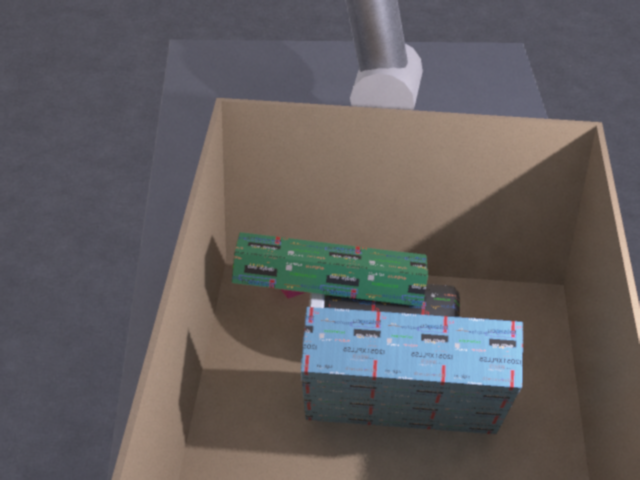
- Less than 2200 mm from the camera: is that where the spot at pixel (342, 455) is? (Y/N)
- Y.
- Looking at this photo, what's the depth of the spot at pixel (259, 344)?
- Maybe 1253 mm.
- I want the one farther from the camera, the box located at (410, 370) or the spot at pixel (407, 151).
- The spot at pixel (407, 151) is more distant.
